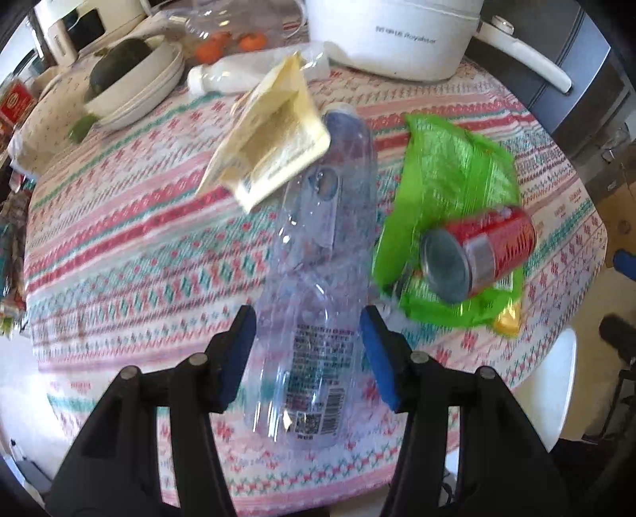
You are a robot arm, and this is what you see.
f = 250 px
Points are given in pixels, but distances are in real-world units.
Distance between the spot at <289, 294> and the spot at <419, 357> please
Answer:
0.074 m
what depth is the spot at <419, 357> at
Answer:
0.075 m
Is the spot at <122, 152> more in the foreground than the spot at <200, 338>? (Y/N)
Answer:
N
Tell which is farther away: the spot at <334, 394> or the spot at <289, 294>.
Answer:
the spot at <289, 294>
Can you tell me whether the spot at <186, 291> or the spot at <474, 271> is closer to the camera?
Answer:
the spot at <474, 271>
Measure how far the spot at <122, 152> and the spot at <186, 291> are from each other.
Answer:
0.213 m
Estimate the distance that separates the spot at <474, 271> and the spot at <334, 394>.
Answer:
0.098 m
